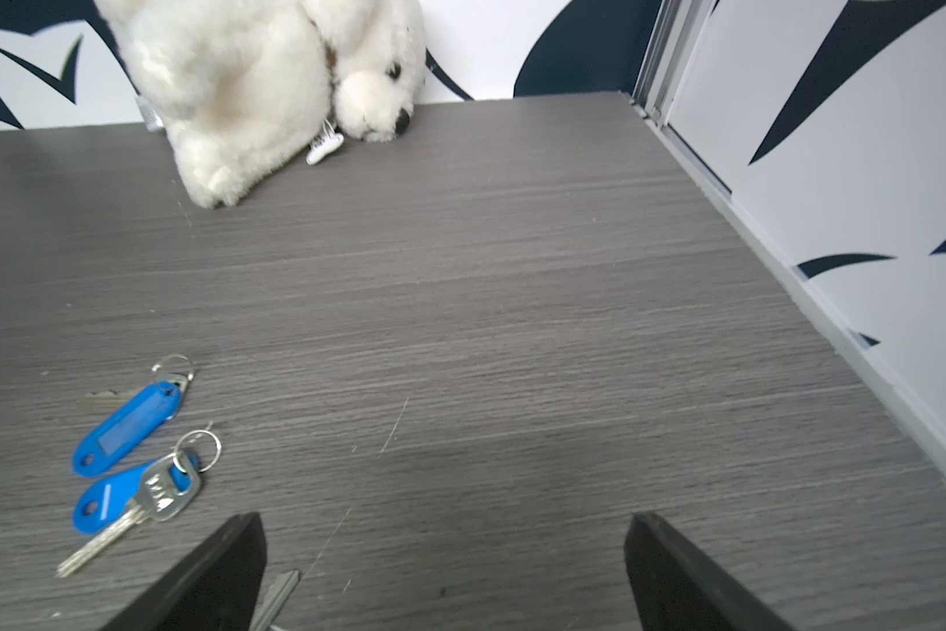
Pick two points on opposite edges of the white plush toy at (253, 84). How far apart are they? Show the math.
Actual size ≈ 21.2 cm
Opposite edges: (134, 84), (420, 84)
Apparent size = 420 - 134 = 286 px
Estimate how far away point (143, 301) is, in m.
0.239
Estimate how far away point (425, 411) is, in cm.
19.3
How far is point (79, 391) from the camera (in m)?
0.202
